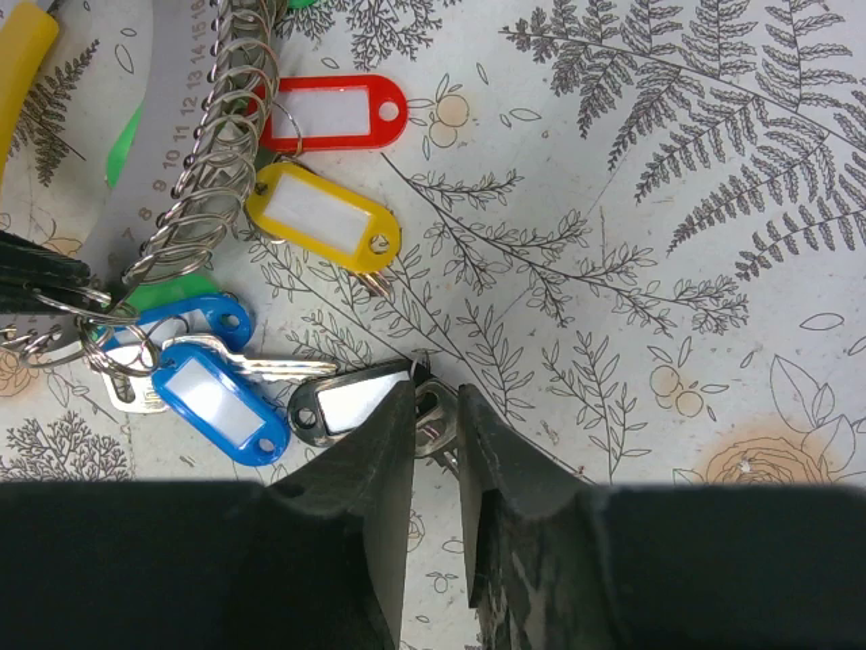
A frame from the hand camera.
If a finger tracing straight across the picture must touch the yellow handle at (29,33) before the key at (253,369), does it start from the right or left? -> left
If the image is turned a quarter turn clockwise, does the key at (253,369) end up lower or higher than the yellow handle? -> lower
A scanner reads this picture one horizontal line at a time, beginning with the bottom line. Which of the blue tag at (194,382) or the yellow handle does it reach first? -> the blue tag
